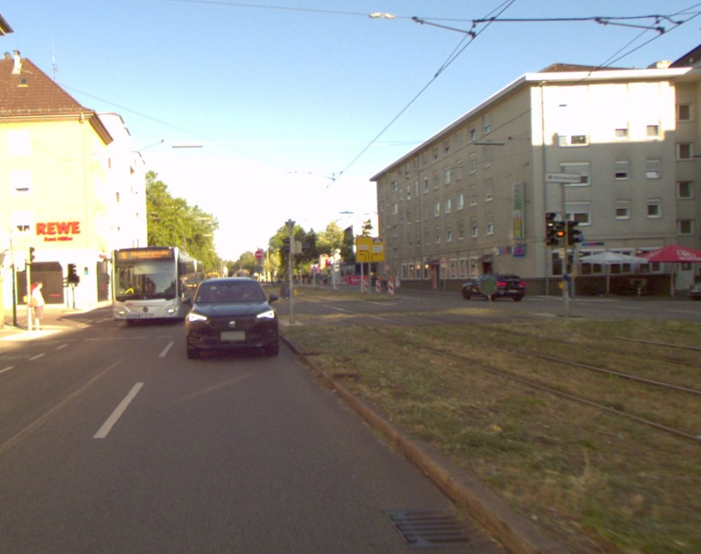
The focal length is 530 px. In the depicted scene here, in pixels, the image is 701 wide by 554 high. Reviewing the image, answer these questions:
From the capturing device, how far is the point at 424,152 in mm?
59425

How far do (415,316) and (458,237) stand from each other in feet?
113

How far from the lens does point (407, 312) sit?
2065cm

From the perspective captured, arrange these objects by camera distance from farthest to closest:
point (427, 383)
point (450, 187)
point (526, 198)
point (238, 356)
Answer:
1. point (450, 187)
2. point (526, 198)
3. point (238, 356)
4. point (427, 383)

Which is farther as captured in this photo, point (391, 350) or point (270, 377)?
point (391, 350)

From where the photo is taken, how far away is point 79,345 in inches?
537

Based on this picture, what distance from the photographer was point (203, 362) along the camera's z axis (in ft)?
34.0

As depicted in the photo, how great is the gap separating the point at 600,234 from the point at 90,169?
3528 cm

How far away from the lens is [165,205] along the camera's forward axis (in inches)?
2943

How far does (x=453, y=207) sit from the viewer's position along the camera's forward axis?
53146 mm

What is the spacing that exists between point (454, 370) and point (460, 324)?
23.5 feet

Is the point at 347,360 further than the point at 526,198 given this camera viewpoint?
No

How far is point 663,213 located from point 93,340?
40288 mm

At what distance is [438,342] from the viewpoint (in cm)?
1256

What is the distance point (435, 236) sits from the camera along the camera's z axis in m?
57.3

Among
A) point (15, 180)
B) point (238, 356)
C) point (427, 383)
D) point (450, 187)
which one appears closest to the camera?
point (427, 383)

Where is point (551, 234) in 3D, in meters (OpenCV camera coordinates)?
(6.03, -1.32, 19.35)

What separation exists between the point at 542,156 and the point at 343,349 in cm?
3394

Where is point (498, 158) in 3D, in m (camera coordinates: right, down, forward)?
(10.48, -9.05, 45.47)

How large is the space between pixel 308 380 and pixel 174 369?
9.88 feet

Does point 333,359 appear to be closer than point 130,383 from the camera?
No

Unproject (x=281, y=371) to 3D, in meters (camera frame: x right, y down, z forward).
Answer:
(-1.28, 1.65, 9.18)

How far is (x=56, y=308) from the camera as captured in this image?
106 ft
